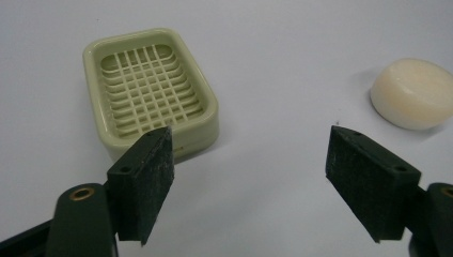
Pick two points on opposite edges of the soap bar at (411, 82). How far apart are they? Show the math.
Real span: about 6.7 cm
Edge pixels: (411, 58), (411, 129)
Span in the image = 129 - 58 = 71 px
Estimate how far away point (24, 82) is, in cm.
21.2
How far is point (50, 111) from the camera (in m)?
0.195
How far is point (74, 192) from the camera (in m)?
0.066
